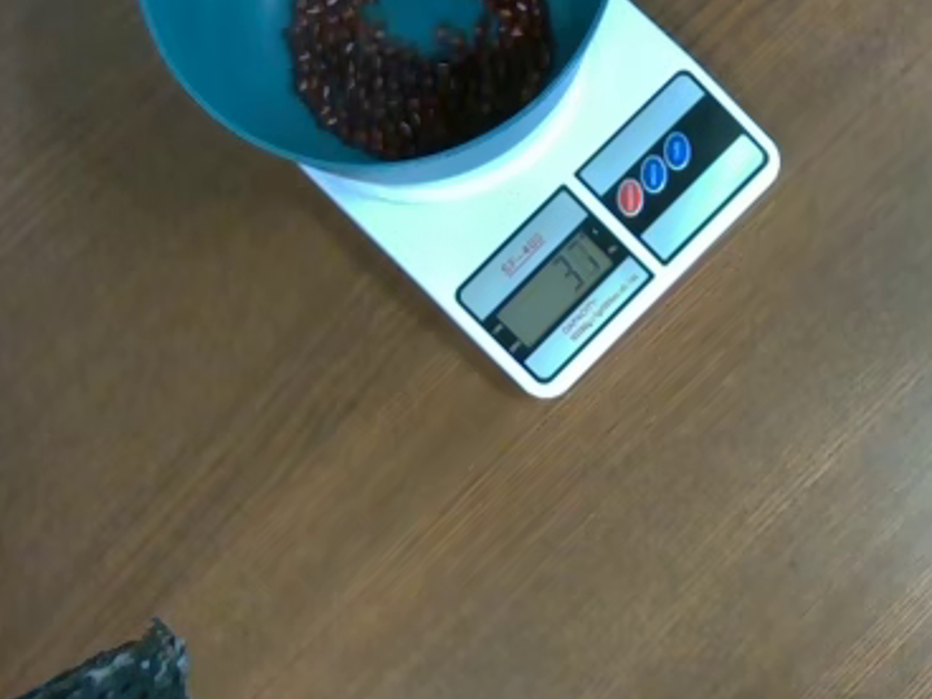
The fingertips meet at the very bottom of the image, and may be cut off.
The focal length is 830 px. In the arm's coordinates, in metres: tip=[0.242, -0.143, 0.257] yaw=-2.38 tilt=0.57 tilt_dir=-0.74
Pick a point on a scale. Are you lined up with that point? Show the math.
Scale: pixel (543, 241)
Going straight down, the gripper lands at: (603, 549)
Error right in the image ≈ -0.027 m
Error up in the image ≈ 0.131 m
Image right, in the arm's axes = (cos(yaw), sin(yaw)) = (cos(-2.38), sin(-2.38)) = (-0.724, -0.690)
Image up, in the arm's axes = (-sin(yaw), cos(yaw)) = (0.690, -0.724)
Move = error right × image right + error up × image up = -0.027 × (-0.724, -0.690) + 0.131 × (0.690, -0.724) = (0.110, -0.076) m
Goal = tip + move = (0.242, -0.143) + (0.110, -0.076) = (0.352, -0.219) m
Distance to move = √(0.110² + (-0.076)²) = 0.134 m
Lined up (within 0.02 m)? 0.134 ≥ 0.02, so no
